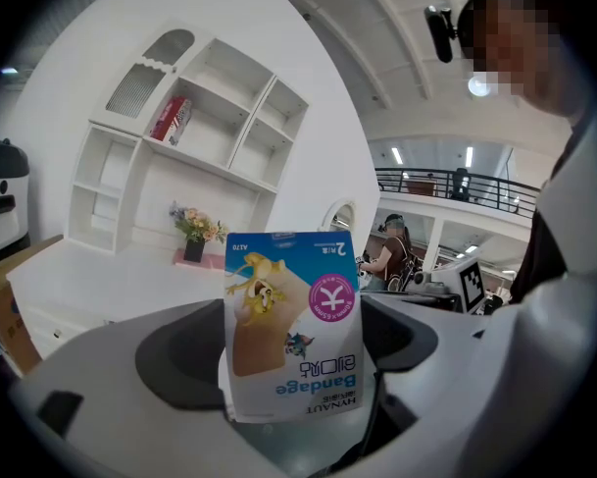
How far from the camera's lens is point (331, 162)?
4.461 ft

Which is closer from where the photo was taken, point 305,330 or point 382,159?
point 305,330

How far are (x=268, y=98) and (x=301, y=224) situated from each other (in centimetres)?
102.1

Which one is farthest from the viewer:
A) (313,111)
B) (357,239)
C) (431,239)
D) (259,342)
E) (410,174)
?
(410,174)

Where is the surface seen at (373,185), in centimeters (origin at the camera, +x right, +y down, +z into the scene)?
(116.9, -82.4, 205.7)

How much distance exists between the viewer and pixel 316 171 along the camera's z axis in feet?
4.139

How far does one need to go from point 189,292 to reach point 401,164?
19.948 ft

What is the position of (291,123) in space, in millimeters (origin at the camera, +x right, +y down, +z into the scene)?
(-44, -794, 849)

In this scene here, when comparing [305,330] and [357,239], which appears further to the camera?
[357,239]

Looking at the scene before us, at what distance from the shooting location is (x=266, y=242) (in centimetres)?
9.6

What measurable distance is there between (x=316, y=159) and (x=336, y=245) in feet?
4.404

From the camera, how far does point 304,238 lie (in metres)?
0.099

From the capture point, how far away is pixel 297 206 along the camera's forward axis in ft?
4.067

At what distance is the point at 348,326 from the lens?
0.276ft

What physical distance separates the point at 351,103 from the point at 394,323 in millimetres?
2170

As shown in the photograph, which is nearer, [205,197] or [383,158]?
[205,197]

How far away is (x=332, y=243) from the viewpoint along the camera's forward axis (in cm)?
10.2

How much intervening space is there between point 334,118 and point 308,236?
1.715 metres

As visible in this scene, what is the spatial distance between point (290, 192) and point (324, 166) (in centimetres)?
48.3

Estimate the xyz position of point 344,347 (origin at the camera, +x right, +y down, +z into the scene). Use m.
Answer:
(0.030, 0.071, 0.082)

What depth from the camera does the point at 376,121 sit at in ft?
12.941

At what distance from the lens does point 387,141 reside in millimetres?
3923

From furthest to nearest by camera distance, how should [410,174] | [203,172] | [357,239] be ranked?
[410,174]
[357,239]
[203,172]
